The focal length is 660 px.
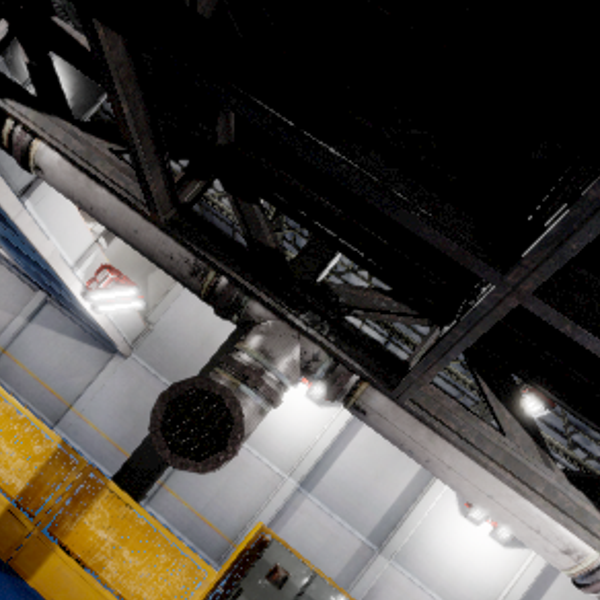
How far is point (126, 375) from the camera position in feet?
79.1

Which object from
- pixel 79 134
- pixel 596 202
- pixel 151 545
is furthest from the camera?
pixel 151 545

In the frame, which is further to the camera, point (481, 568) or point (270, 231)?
point (481, 568)

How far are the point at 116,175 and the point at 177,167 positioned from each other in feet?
55.7

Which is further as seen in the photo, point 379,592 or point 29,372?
point 29,372

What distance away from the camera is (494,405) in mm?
4269

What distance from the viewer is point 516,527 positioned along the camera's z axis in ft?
14.1

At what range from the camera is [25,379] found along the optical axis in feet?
78.8

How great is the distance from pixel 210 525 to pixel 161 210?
20142 millimetres

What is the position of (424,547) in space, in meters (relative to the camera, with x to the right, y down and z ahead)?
(4.21, 8.62, 22.70)

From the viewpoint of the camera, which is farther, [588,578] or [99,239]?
[99,239]

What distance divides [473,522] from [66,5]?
72.1ft

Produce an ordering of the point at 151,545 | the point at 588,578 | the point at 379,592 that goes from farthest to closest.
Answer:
the point at 379,592, the point at 151,545, the point at 588,578

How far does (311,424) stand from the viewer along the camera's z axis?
23902 mm

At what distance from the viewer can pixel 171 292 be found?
2523 cm

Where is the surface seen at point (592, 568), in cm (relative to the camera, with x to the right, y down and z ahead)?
(177, 167, 418)

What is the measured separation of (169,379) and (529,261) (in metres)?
22.9

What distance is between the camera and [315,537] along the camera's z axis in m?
22.6

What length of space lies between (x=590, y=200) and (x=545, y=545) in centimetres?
311

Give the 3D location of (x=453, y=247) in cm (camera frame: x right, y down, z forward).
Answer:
(51, -16, 242)

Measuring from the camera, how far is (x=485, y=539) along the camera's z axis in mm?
22929

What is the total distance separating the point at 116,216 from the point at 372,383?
7.19 ft

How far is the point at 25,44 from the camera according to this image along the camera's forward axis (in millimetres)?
5012
